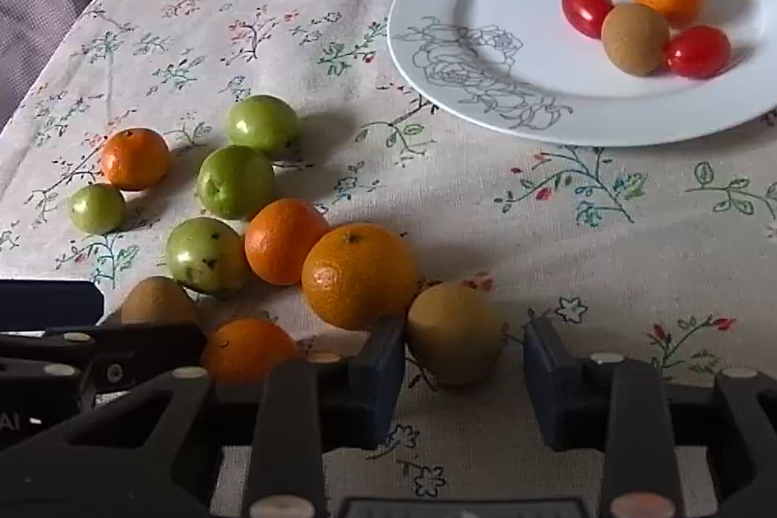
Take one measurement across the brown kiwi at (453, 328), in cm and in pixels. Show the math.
Physical size ≈ 2.9 cm
Edge pixels: (431, 286), (481, 381)
Apparent size = √((481 − 431)² + (381 − 286)²) = 107 px
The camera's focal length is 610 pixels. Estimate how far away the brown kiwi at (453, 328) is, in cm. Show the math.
Depth = focal length × physical size ÷ apparent size = 610 × 2.9 ÷ 107 = 16.5 cm
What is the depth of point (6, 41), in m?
0.523
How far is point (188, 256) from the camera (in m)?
0.196
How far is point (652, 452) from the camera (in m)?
0.068
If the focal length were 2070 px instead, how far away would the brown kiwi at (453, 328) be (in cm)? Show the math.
Depth = focal length × physical size ÷ apparent size = 2070 × 2.9 ÷ 107 = 56.1 cm
